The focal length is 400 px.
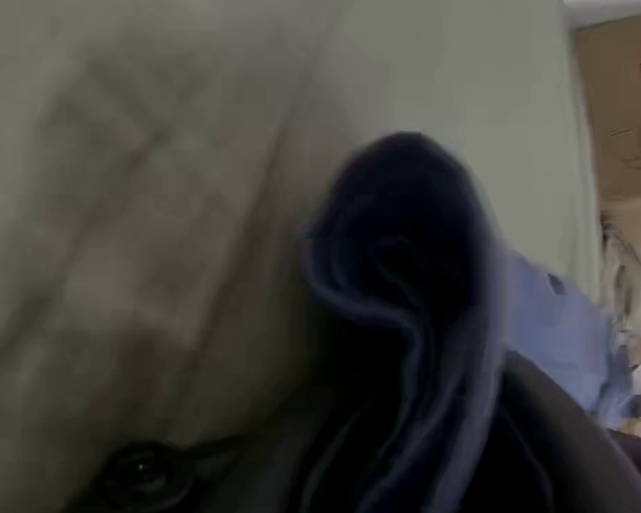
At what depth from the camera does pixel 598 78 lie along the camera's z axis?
0.81 m

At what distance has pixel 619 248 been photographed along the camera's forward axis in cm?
74.8

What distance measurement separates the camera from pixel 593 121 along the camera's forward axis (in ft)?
2.65

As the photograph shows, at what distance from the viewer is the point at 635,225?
0.83 metres

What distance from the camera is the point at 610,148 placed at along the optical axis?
30.22 inches

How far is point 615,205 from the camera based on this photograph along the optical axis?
753 mm
